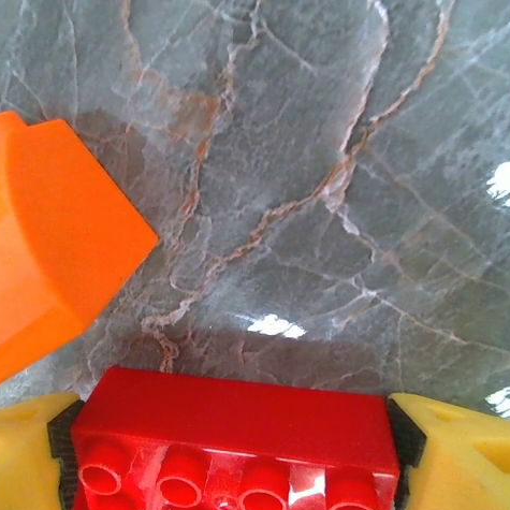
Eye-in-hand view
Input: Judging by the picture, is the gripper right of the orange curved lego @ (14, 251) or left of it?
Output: right
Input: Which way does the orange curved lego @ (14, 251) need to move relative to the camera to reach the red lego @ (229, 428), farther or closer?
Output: farther
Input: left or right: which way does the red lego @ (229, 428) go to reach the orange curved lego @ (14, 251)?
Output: left
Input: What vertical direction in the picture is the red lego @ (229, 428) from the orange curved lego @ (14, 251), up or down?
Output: down
